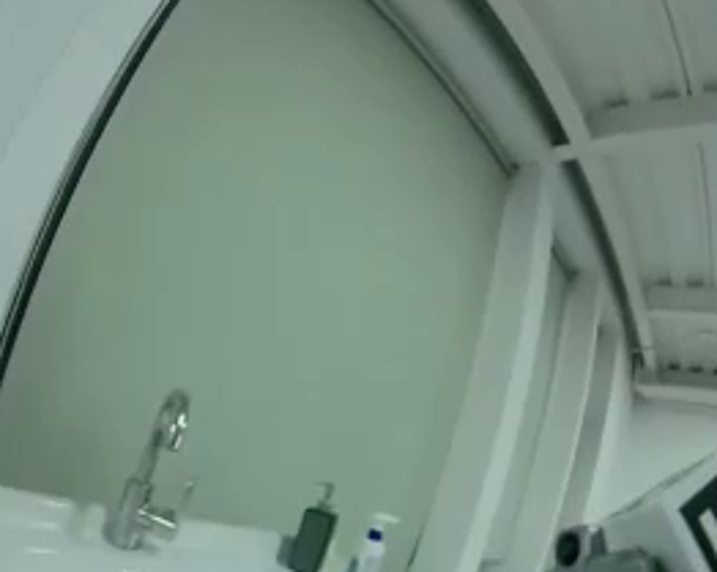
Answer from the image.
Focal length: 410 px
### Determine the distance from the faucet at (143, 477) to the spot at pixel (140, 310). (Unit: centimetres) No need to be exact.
~39 centimeters

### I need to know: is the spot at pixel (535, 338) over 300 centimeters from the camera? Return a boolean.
false

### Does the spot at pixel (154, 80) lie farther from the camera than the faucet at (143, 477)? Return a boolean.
true

